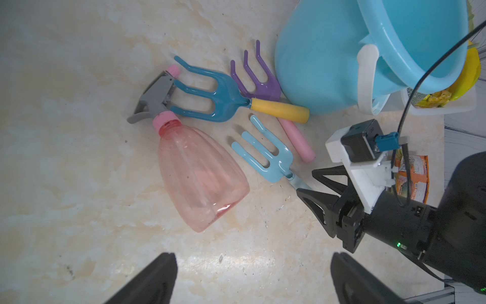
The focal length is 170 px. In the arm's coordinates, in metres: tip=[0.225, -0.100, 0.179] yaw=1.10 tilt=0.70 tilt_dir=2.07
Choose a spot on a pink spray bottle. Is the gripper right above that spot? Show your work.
Pink spray bottle: pixel (200, 178)
Going straight down, the gripper lands at: (212, 220)
Error right in the picture ≈ -0.012 m
Error up in the picture ≈ 0.040 m
Picture right, in the arm's axes = (cos(yaw), sin(yaw)) = (cos(1.10), sin(1.10)) = (0.454, 0.891)
Picture up, in the arm's axes = (-sin(yaw), cos(yaw)) = (-0.891, 0.454)
Move = error right × picture right + error up × picture up = -0.012 × (0.454, 0.891) + 0.040 × (-0.891, 0.454) = (-0.041, 0.007) m
Goal = tip + move = (0.225, -0.100) + (-0.041, 0.007) = (0.184, -0.093) m
Distance to move = √((-0.041)² + 0.007²) = 0.042 m
Lined up (within 0.02 m)? 0.042 ≥ 0.02, so no
